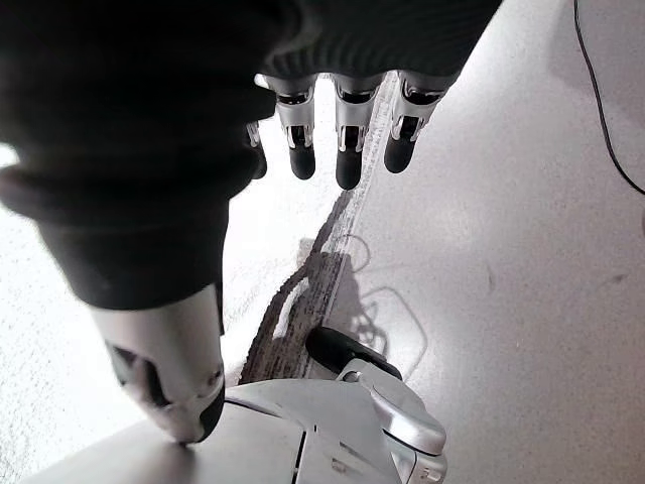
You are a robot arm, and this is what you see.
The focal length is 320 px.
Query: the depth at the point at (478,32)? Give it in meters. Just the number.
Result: 0.070
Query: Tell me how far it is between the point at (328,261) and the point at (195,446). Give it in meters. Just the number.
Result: 0.462
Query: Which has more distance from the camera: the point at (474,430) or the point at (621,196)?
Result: point at (621,196)
